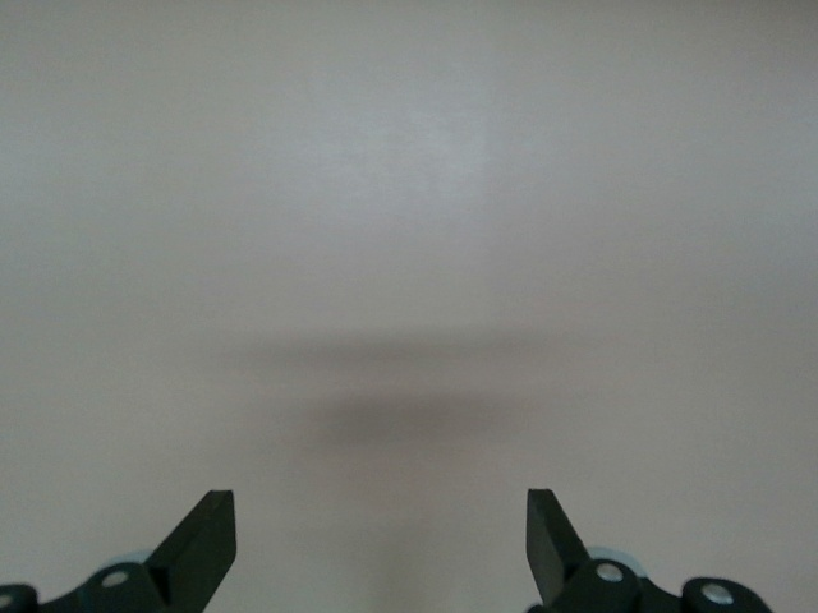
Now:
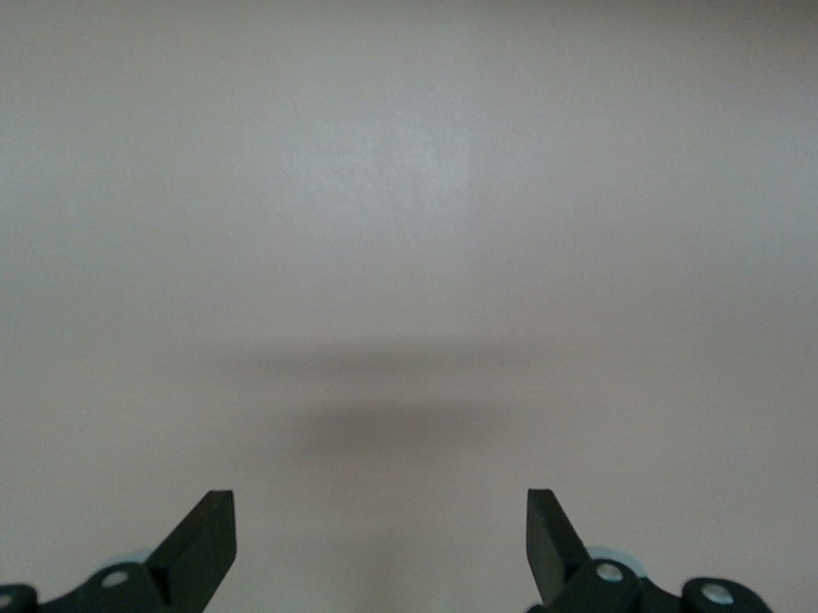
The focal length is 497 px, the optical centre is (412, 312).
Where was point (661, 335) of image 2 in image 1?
[686, 326]
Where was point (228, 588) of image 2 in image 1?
[240, 582]
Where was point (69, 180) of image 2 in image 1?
[78, 168]
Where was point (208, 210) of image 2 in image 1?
[219, 197]
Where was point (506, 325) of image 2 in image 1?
[525, 315]
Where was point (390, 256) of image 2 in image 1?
[404, 244]
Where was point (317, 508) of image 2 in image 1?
[330, 503]
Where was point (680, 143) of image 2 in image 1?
[709, 125]
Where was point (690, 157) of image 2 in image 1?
[719, 140]
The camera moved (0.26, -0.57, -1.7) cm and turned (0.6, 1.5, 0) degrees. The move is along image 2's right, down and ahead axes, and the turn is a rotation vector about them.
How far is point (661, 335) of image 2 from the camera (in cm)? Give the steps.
In image 1: (686, 326)
Lens distortion: small
Without the rotation = (686, 326) rotated by (-0.6, -1.5, 0) degrees = (669, 331)
Parallax in x = 669 − 661 = 8 px, too small to triangulate
Depth ≈ 58.9 cm
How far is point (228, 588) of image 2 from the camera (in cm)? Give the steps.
In image 1: (240, 582)
Lens distortion: small
Without the rotation = (240, 582) rotated by (-0.6, -1.5, 0) degrees = (224, 591)
Parallax in x = 224 − 228 = -4 px, too small to triangulate
Depth ≈ 61.3 cm
